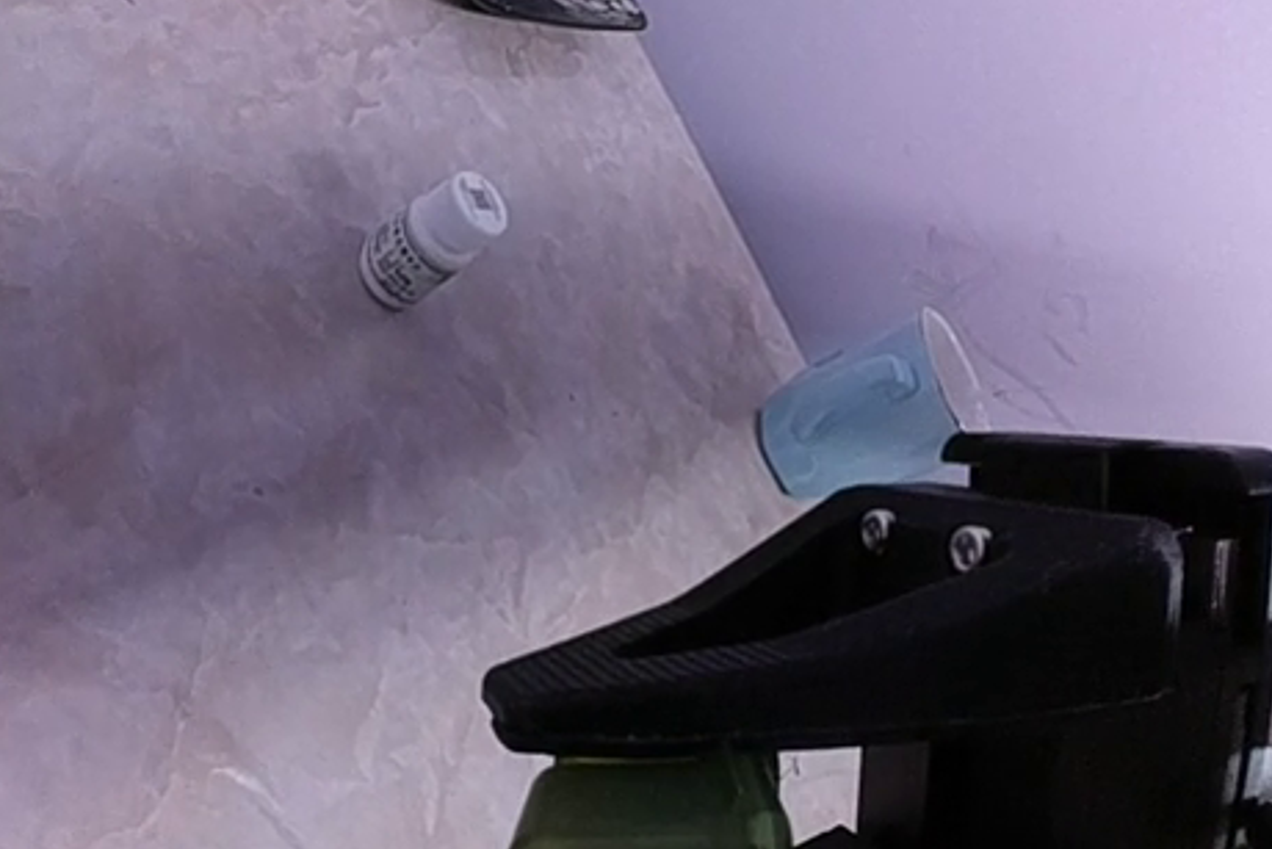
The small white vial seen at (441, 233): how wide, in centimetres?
Edge to edge, the small white vial seen at (441, 233) spans 2.7 centimetres.
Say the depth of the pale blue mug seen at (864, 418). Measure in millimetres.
The distance from the camera to the pale blue mug seen at (864, 418) is 491 millimetres.
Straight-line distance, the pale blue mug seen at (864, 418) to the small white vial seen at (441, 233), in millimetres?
The direct distance between the pale blue mug seen at (864, 418) and the small white vial seen at (441, 233) works out to 259 millimetres.
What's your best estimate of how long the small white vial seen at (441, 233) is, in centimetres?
A ruler laid along the small white vial seen at (441, 233) would read about 5.7 centimetres.
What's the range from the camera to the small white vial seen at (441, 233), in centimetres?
Measured from the camera, the small white vial seen at (441, 233) is 31.6 centimetres away.
